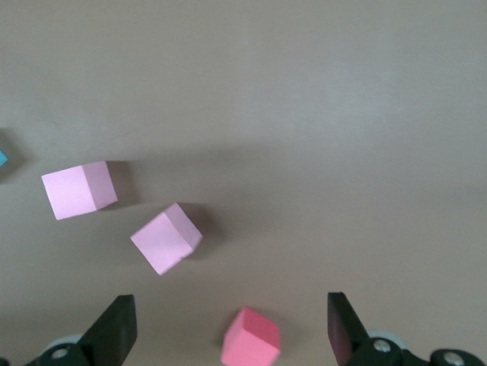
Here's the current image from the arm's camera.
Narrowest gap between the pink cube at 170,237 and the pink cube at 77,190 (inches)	2.2
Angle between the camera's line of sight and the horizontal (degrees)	80
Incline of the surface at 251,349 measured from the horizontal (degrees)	1
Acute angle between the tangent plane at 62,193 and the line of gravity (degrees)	89
